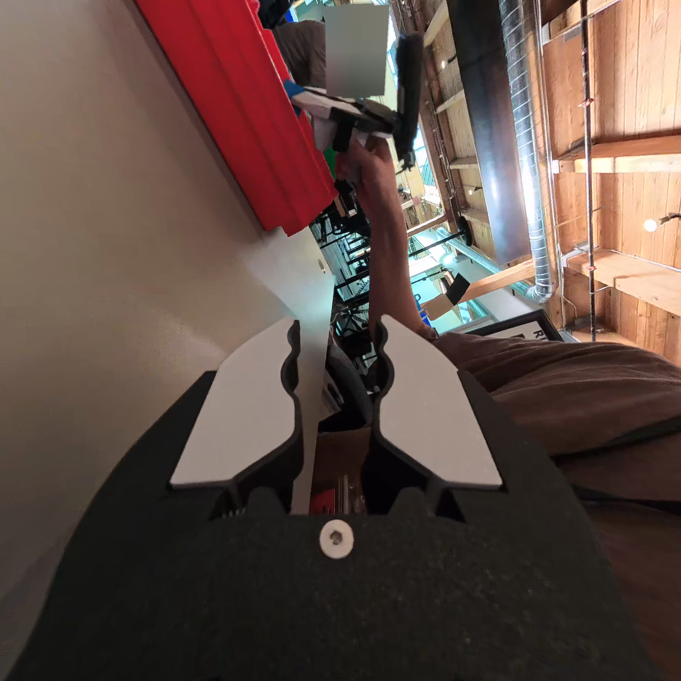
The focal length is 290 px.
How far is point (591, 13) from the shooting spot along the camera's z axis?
228.0 cm

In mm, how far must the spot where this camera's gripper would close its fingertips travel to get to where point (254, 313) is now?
161

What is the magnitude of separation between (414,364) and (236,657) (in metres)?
0.077

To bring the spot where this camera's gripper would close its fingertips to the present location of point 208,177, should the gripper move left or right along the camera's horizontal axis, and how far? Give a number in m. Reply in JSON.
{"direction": "left", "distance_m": 0.136}

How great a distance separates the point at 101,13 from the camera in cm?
22.8

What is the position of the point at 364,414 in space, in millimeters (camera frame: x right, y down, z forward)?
(42, 131, 507)

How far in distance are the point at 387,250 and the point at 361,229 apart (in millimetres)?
2873

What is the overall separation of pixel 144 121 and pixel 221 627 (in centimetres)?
32.0

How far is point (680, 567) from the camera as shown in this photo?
7.04 inches

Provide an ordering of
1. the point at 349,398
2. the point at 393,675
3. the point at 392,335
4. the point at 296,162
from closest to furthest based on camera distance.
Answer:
the point at 393,675, the point at 392,335, the point at 296,162, the point at 349,398

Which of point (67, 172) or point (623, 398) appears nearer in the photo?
point (67, 172)

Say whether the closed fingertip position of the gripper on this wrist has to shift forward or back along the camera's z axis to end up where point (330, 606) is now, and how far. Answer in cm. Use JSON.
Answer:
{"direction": "back", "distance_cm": 10.1}

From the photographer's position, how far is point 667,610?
0.165 metres

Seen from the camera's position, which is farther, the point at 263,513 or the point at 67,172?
the point at 67,172

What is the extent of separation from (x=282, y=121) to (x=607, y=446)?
1.475 feet

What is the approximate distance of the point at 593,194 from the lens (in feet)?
11.374

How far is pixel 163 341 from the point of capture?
16.7 cm

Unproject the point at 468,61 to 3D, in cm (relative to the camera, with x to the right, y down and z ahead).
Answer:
(143.7, -313.9, 321.1)

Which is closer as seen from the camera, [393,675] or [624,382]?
[393,675]

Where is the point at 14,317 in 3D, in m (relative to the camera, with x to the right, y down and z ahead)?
(-0.123, -0.008, 0.108)

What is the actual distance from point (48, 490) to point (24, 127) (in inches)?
6.57

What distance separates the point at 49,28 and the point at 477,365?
19.34 inches

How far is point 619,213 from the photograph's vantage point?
325.8 cm

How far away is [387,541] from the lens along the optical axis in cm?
4.9

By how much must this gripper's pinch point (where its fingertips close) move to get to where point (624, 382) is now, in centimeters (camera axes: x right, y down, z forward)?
(27.7, 5.0, 13.4)

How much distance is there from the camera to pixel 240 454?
0.067m

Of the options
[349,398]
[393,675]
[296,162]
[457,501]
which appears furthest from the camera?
[349,398]
